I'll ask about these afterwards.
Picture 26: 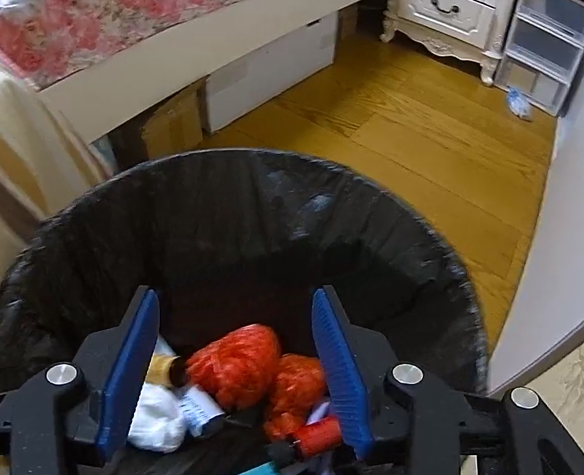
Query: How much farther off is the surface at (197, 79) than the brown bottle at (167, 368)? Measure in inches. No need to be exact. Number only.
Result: 25
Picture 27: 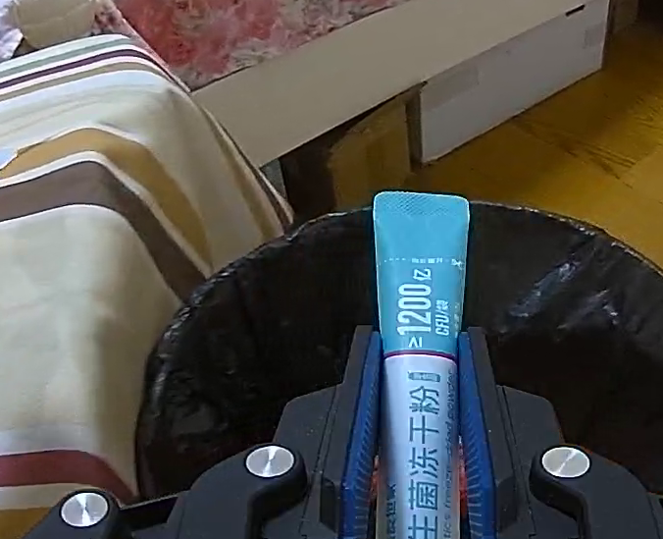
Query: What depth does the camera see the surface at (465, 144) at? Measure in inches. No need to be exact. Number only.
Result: 50
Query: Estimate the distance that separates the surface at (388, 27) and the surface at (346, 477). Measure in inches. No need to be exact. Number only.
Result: 36
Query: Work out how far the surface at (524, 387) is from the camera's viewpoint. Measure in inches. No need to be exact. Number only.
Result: 13
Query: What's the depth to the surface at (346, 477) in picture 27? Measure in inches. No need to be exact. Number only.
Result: 3
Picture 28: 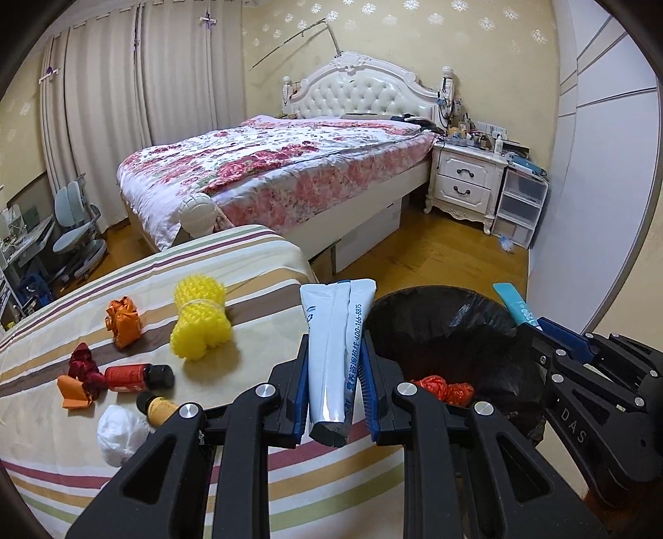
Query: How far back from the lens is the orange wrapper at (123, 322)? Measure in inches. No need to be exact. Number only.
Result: 7
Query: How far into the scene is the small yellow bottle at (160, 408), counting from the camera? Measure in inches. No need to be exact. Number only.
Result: 5
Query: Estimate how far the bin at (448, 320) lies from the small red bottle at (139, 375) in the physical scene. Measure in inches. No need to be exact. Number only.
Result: 15
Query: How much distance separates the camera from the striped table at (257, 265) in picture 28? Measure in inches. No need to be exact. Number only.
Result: 11
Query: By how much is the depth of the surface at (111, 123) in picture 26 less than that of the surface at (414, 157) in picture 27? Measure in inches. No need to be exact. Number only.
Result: 17
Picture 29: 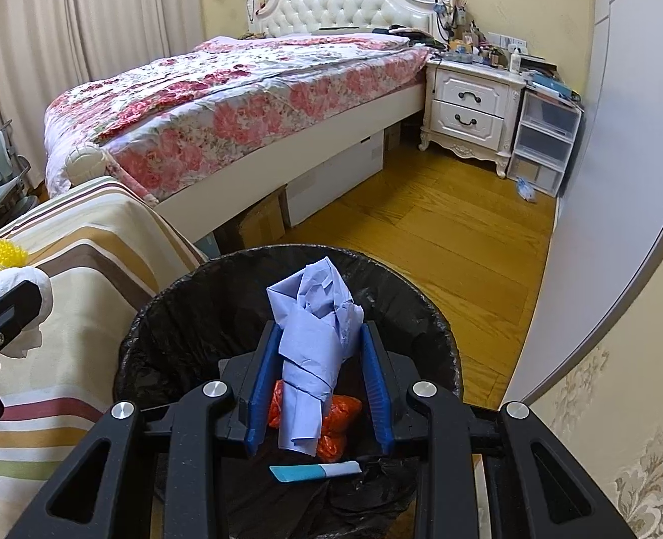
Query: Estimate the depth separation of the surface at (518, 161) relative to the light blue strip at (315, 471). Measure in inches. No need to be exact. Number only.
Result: 45
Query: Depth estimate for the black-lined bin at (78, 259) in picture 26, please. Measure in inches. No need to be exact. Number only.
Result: 10
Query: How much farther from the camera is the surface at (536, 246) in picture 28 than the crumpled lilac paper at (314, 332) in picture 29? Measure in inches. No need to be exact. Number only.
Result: 45
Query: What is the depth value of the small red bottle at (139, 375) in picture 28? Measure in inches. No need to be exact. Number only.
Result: 6
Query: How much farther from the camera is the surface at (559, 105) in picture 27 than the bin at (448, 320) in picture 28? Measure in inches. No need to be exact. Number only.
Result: 39
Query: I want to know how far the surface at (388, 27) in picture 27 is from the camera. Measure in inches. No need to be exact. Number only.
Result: 35
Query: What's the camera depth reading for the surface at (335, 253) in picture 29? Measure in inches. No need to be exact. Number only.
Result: 12
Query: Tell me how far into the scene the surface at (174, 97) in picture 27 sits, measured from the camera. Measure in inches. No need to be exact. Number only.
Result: 14
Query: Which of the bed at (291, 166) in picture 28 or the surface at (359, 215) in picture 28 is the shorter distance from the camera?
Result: bed at (291, 166) in picture 28
